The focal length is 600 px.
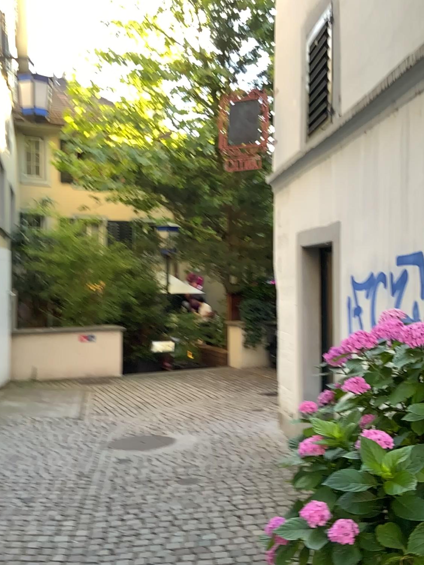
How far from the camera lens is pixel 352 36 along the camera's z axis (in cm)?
452

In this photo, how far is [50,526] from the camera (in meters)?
3.68

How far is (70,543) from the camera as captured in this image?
343 centimetres

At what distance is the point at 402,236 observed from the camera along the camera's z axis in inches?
137

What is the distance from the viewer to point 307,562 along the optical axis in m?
1.84

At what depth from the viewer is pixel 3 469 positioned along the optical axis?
191 inches

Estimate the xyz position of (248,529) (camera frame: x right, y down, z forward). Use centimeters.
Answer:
(21, 147, 357)

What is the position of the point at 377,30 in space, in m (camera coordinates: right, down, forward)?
(1.08, -1.64, 3.91)

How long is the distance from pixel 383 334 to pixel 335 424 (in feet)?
1.08

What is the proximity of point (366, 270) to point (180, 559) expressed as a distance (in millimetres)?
2198

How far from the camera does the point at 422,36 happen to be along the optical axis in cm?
313

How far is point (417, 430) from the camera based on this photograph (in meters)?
1.71

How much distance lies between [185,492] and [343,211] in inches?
95.2

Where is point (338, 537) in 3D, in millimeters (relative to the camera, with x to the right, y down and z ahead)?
(364, 736, 1725)

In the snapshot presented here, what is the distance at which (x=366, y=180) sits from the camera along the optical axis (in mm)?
4123
